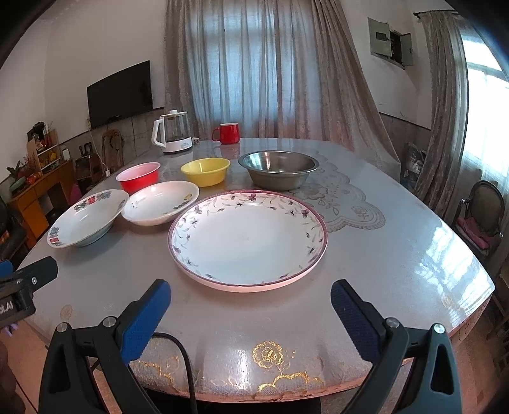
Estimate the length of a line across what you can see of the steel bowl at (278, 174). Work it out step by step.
Actual span: about 13.0 cm
Opposite edges: (246, 169), (312, 172)
Span in the image = sqrt((312 - 246)^2 + (172 - 169)^2) = 66 px
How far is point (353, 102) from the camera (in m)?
1.440
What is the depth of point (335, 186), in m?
0.422
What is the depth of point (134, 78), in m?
1.464
